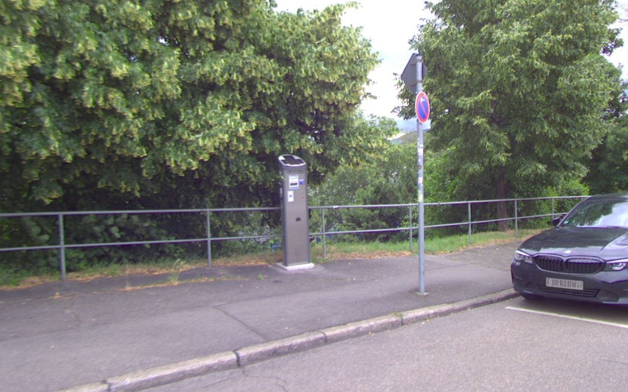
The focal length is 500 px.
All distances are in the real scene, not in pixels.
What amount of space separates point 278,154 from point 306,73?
1380 millimetres

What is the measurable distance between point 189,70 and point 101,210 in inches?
110

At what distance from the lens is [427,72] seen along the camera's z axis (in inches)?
483

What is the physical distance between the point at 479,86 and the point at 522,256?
6.44m

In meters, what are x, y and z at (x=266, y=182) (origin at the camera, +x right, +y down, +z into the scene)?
(-0.79, -0.23, 8.34)

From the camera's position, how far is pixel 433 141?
13.0 metres

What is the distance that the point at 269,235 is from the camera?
27.4 feet

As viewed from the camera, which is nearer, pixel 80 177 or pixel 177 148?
pixel 177 148

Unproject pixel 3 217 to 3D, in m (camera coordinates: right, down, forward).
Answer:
(-4.27, 0.28, 6.95)

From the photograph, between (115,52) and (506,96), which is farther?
(506,96)

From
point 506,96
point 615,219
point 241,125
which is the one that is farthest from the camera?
point 506,96

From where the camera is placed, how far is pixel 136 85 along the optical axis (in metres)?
6.56

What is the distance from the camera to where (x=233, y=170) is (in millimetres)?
7854

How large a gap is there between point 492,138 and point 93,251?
340 inches

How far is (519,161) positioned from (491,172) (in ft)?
8.86

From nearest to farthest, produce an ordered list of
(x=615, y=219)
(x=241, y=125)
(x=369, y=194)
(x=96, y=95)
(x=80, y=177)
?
(x=96, y=95) < (x=241, y=125) < (x=80, y=177) < (x=615, y=219) < (x=369, y=194)

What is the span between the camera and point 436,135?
1309 centimetres

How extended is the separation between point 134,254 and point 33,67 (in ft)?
11.1

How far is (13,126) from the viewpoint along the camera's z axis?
22.4ft

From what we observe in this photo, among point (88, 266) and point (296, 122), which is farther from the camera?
point (296, 122)

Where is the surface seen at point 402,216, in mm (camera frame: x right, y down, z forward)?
(4852, 1069, 27209)

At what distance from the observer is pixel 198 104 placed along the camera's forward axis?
7269 millimetres

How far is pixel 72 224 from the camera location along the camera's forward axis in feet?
27.6
